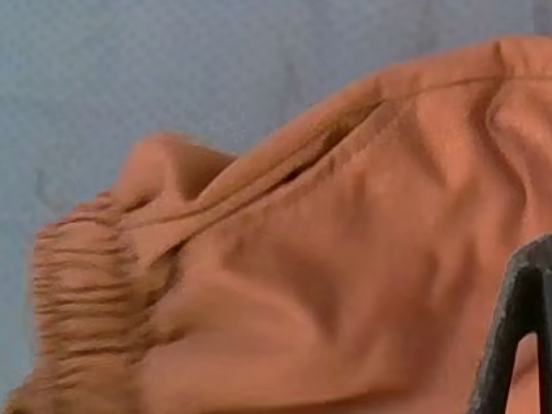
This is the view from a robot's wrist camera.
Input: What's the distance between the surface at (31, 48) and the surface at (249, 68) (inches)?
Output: Approx. 5.1 inches
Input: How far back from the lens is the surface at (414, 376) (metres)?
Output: Approx. 0.285 metres
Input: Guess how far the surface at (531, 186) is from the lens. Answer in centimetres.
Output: Approx. 30.6 centimetres
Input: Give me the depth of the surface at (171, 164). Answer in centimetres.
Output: Approx. 31.5 centimetres
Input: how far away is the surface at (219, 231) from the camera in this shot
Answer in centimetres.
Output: Approx. 30.1 centimetres
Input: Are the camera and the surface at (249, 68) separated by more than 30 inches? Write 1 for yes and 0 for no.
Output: 0
